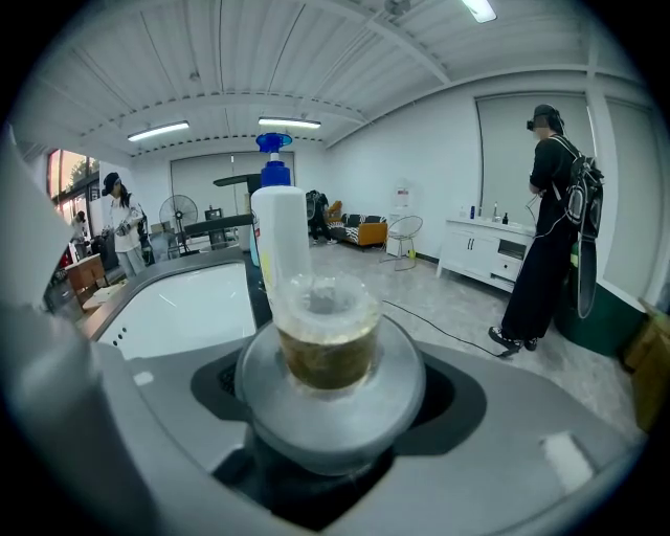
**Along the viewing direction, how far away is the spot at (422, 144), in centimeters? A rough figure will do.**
Approx. 203 cm

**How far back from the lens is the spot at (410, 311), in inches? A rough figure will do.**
Approx. 51 in

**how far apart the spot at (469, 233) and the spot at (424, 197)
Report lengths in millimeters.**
Approx. 1145 mm

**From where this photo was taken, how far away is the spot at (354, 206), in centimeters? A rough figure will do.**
Approx. 392 cm

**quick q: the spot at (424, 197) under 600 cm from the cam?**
Yes

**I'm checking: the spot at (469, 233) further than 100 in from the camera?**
No

